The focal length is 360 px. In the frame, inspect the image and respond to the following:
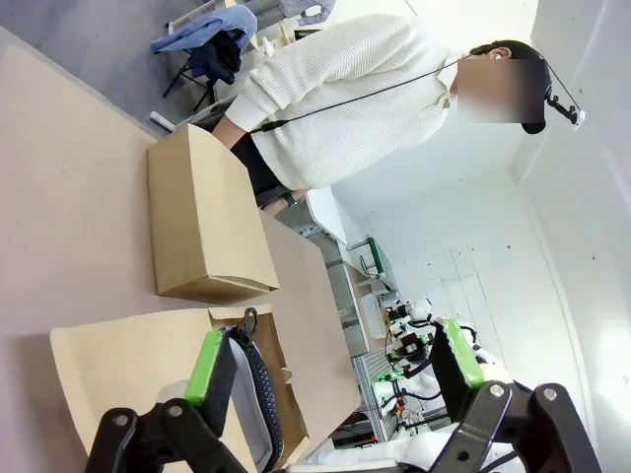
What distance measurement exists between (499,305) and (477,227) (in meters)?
0.842

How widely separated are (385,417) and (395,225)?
2.114 metres

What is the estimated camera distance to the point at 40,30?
1083mm

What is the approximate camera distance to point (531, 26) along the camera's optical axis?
87.70 inches

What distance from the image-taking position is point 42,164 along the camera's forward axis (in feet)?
1.028

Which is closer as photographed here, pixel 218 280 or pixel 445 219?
pixel 218 280

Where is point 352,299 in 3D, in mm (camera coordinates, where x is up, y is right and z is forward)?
(-385, 250, 2377)

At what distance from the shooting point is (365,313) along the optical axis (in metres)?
2.427

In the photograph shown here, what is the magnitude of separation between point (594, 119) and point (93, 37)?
3.200 metres

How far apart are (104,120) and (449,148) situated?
10.302ft

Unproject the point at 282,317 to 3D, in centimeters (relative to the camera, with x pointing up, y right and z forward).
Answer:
(-17.2, -7.4, 79.7)

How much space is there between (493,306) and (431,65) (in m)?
3.028

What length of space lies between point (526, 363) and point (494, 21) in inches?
122.51

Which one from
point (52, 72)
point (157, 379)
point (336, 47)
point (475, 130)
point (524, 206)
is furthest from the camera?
point (524, 206)

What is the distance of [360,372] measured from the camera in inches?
88.37

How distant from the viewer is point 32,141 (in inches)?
11.87

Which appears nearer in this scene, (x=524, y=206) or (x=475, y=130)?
(x=475, y=130)

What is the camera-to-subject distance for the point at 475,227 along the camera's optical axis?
3.460 meters

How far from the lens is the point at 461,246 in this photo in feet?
11.358

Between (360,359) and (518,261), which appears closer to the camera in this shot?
(360,359)

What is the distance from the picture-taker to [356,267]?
2.487 metres

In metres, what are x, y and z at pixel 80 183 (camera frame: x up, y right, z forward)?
(0.070, -0.284, 0.364)

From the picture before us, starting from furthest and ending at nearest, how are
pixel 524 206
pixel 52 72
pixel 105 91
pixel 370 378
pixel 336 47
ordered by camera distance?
pixel 524 206, pixel 370 378, pixel 105 91, pixel 336 47, pixel 52 72
